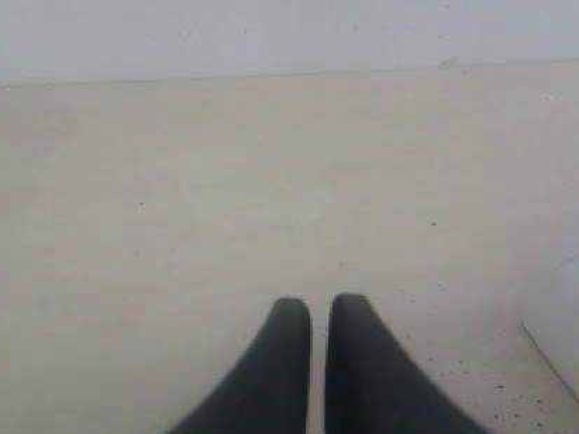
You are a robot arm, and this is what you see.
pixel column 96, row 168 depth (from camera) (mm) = 573
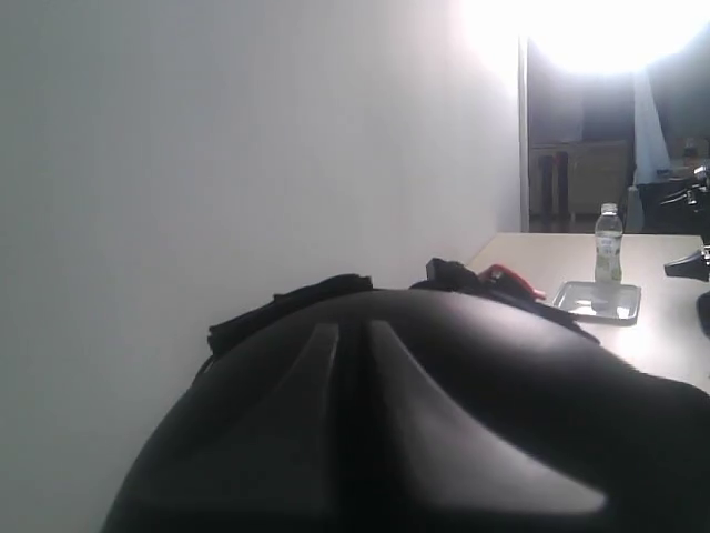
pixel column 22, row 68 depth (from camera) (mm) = 415
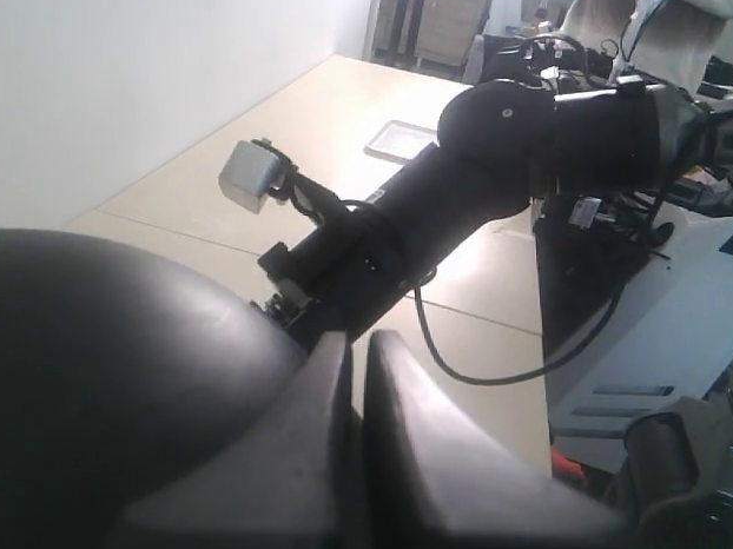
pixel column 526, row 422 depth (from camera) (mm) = 602
